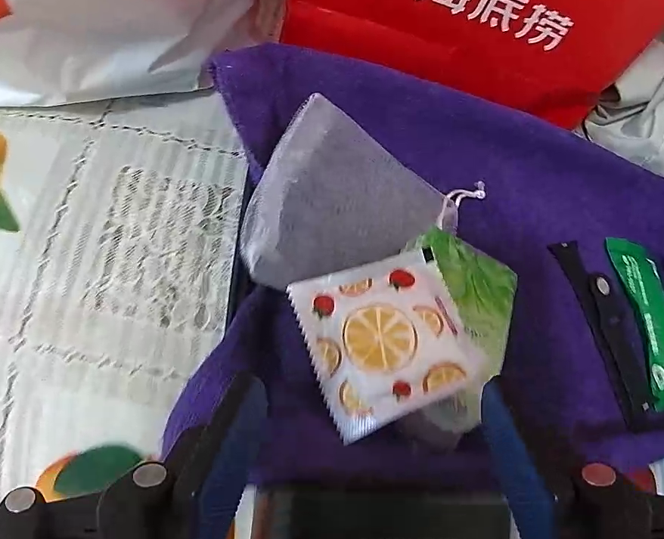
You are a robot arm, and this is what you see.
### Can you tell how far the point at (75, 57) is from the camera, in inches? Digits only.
7.0

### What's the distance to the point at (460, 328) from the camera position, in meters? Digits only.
0.171

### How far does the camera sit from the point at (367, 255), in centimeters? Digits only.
20.1

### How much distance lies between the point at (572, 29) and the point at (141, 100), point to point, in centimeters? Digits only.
25.7

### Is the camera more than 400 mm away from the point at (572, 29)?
nope

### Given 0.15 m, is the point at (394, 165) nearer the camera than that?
nope

